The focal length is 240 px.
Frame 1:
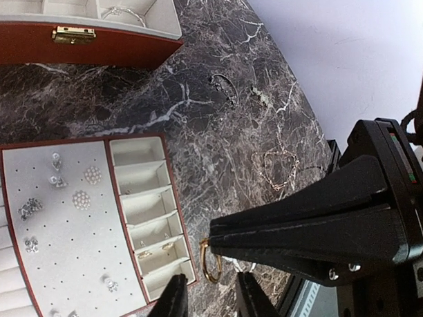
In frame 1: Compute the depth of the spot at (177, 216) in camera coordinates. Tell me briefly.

0.221 meters from the camera.

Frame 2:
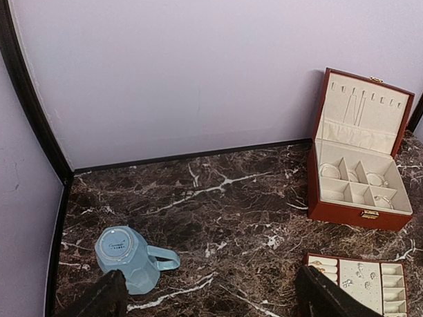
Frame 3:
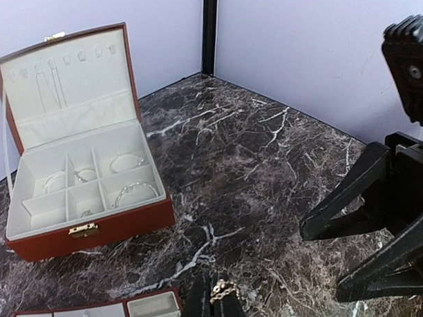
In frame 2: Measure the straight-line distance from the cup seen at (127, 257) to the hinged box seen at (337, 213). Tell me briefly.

About 0.371 meters apart.

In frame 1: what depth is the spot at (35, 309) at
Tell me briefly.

Roughly 0.114 meters from the viewpoint.

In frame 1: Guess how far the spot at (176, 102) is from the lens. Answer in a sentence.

That's 0.283 meters.

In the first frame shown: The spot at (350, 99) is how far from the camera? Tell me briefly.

Depth: 0.594 meters.

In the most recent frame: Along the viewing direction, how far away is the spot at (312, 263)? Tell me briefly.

Approximately 0.275 meters.

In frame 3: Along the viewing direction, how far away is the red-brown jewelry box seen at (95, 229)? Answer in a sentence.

The camera is 0.247 meters from the red-brown jewelry box seen at (95, 229).

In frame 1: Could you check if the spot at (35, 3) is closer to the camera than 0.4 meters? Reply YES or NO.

YES.

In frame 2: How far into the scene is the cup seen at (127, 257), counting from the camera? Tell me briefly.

0.265 meters.

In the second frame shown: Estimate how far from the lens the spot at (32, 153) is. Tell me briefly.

Roughly 0.400 meters.

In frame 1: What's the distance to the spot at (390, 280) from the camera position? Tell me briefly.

0.072 meters from the camera.

